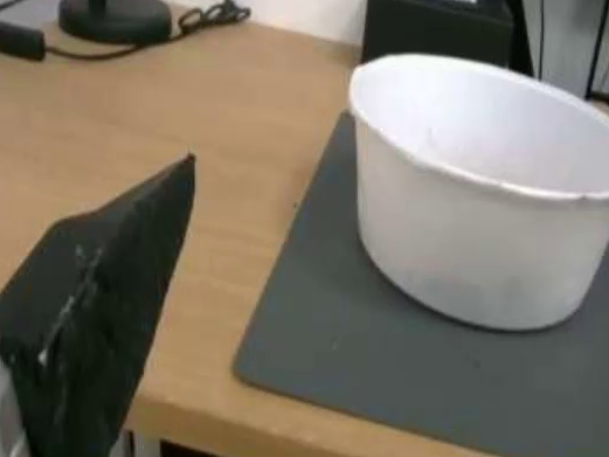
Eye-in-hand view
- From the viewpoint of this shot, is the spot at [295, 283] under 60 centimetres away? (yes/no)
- Yes
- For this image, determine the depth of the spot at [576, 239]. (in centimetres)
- 34 centimetres
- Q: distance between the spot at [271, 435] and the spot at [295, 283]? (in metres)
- 0.11 metres
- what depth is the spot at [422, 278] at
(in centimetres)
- 39 centimetres
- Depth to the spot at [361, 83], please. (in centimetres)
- 46 centimetres
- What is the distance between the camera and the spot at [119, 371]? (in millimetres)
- 102 millimetres
